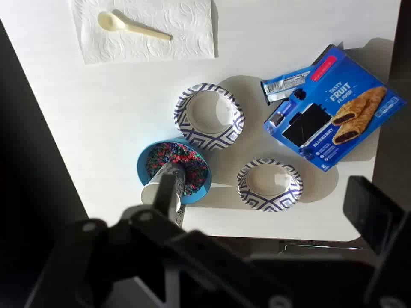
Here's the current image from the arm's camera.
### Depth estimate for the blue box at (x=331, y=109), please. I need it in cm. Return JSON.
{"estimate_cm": 57.8}

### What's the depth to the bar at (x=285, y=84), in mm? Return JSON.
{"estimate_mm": 591}

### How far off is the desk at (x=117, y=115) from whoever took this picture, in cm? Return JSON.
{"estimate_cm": 73.3}

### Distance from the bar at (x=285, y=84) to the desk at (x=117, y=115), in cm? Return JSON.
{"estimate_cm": 38.4}

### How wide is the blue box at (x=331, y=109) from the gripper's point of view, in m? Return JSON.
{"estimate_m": 0.191}

